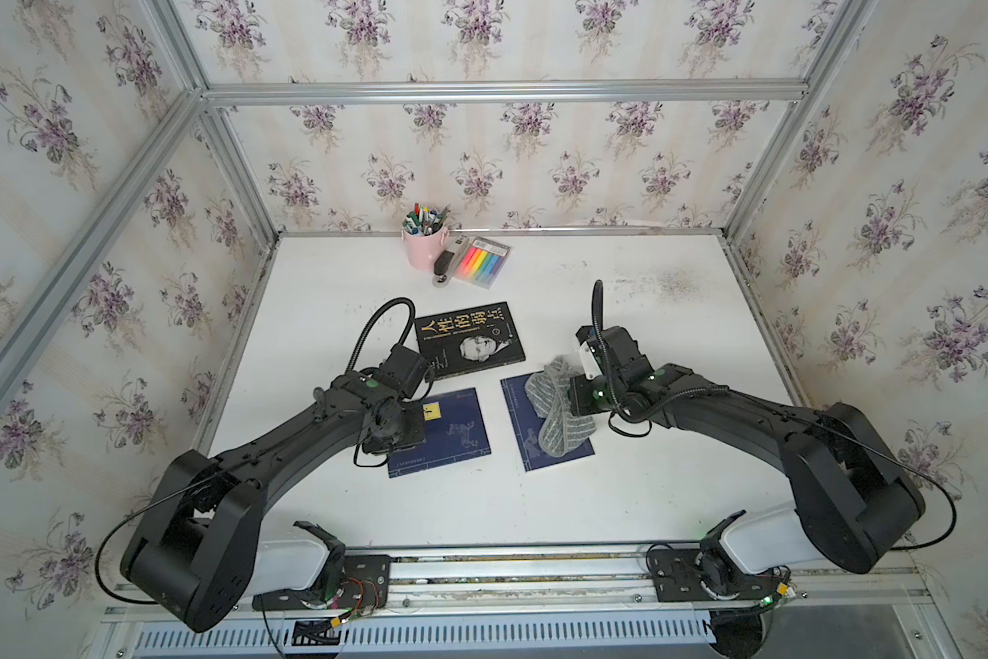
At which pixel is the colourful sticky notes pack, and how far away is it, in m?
(481, 262), 1.165 m
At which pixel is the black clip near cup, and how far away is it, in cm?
(440, 278), 112.7 cm
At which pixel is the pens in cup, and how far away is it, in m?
(421, 220), 1.128 m
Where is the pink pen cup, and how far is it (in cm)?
(423, 250), 112.7 cm
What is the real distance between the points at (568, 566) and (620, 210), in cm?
83.2
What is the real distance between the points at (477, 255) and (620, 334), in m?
0.533
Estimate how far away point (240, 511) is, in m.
0.413
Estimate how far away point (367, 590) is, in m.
0.736
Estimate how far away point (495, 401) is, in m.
0.956
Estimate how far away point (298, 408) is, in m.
0.557
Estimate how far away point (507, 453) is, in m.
0.881
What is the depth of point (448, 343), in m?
1.017
